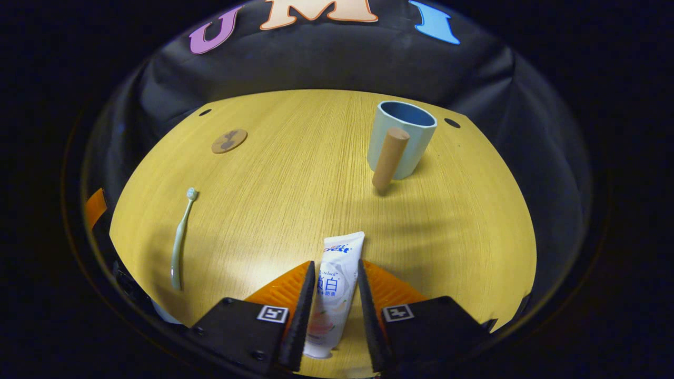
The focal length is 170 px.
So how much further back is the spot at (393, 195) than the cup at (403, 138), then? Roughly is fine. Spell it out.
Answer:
three inches
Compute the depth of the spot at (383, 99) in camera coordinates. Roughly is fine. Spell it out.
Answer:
seventeen inches
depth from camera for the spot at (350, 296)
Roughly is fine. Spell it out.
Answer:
five inches
